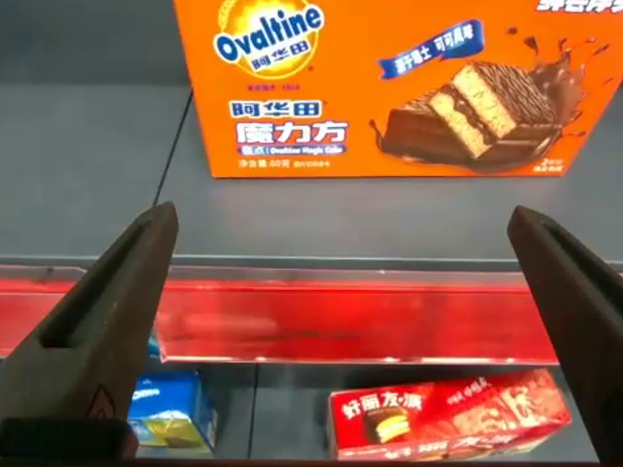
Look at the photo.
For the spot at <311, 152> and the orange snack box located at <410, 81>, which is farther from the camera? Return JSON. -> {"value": "spot at <311, 152>"}
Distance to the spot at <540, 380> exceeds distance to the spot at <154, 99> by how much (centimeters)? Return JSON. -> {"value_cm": 19.7}
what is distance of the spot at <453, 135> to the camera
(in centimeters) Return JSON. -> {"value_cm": 20.3}
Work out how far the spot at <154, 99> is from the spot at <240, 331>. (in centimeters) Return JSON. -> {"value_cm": 15.6}
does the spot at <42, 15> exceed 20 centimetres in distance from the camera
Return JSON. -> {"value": true}
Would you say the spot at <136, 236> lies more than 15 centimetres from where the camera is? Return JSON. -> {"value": false}
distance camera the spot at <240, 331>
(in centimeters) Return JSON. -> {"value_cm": 19.6}
